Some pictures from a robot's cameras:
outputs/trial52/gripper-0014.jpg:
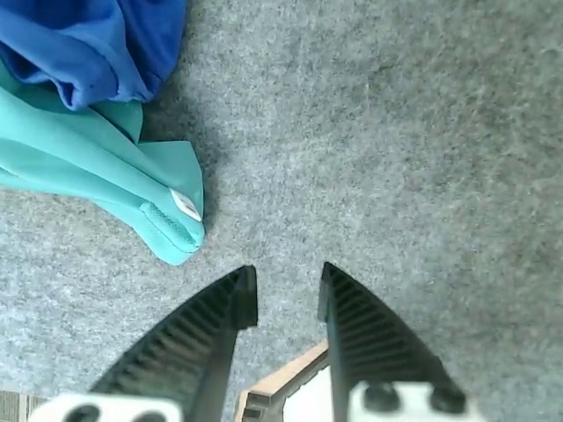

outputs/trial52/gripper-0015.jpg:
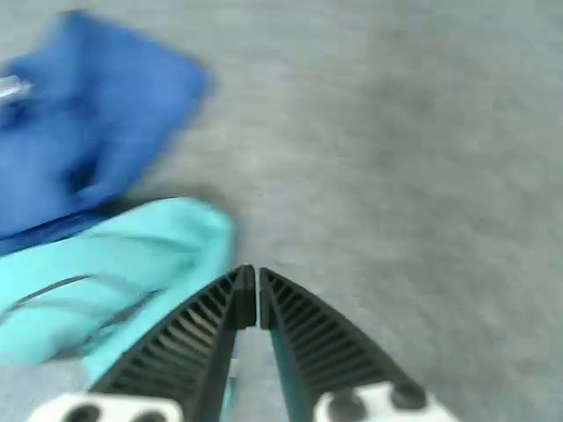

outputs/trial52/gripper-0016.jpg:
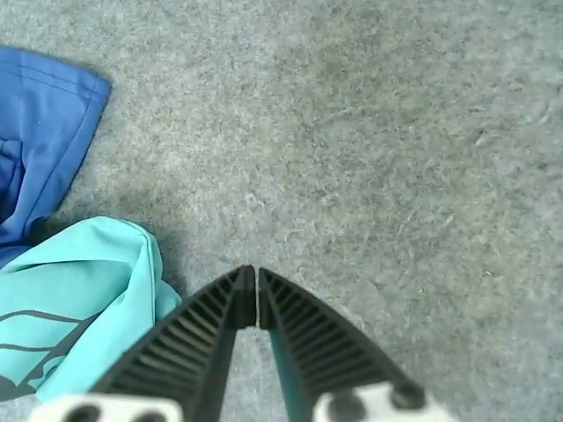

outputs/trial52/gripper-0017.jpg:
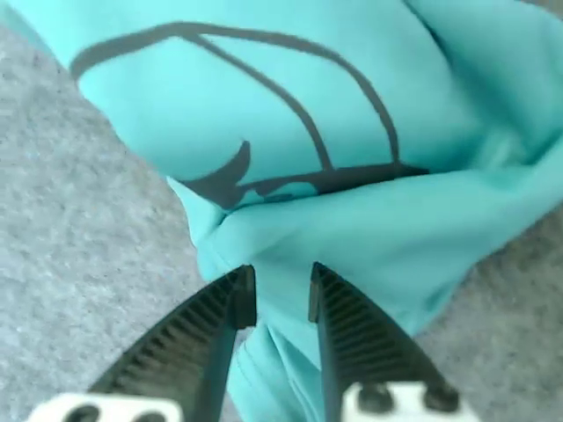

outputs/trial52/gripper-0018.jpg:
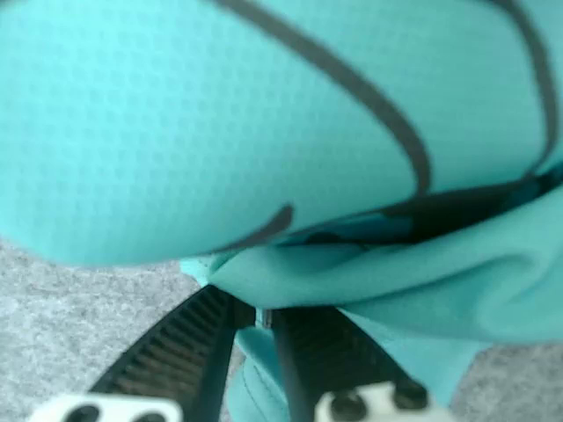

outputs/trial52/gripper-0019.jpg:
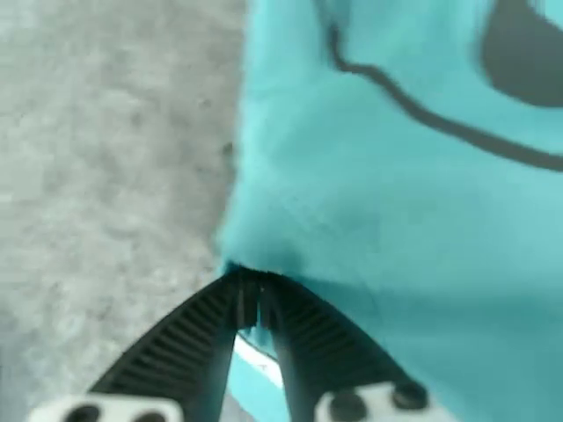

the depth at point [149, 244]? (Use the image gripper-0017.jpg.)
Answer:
Depth: 17.8 centimeters.
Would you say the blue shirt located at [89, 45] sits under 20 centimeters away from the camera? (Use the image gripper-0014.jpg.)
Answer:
Yes
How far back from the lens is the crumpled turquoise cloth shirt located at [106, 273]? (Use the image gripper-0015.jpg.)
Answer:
Estimated at 23.8 centimeters.
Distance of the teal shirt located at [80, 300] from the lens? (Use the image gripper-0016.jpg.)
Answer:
23.6 centimeters or so.
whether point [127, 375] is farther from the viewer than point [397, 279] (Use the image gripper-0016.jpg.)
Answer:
No
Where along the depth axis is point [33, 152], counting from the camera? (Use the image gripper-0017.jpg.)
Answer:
Approximately 17.6 centimeters.
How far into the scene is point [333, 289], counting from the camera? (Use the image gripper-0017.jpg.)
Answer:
11.9 centimeters from the camera.
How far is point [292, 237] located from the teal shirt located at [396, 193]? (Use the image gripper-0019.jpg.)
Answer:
About 3.4 centimeters apart.
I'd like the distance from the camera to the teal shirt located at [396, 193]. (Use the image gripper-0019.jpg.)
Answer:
Somewhere near 11.8 centimeters.
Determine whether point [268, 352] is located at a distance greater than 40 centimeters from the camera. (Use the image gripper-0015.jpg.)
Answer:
No
